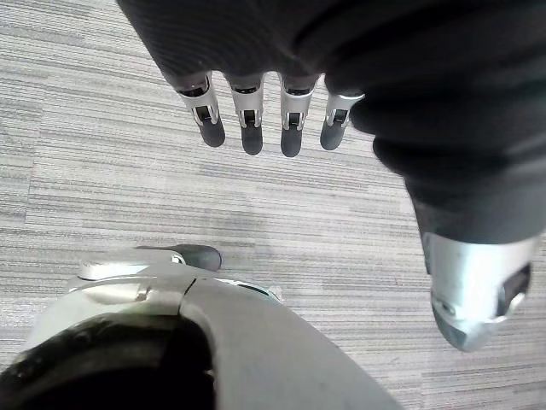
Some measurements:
What is the distance between the camera and point (x=302, y=235)?
a: 233 mm b: 1086 mm c: 389 mm d: 650 mm
d
Is the separation between point (x=448, y=338) and the camera under 80 mm?
a: Yes b: No
b
What is the Euclidean distance between point (x=448, y=338) and point (x=49, y=299)?
a: 1147 mm b: 664 mm c: 1981 mm
b
What margin of depth does point (x=159, y=303) have over point (x=426, y=238)?
a: 44 mm b: 26 mm
a
How far does the camera sit from point (x=60, y=142)?
a: 104 mm b: 180 mm c: 310 mm d: 536 mm
d
i need the depth for point (x=49, y=299)
a: 3312 mm b: 942 mm c: 502 mm d: 1766 mm
c
Give me the range from the camera to point (x=246, y=321).
a: 110 mm b: 64 mm
a
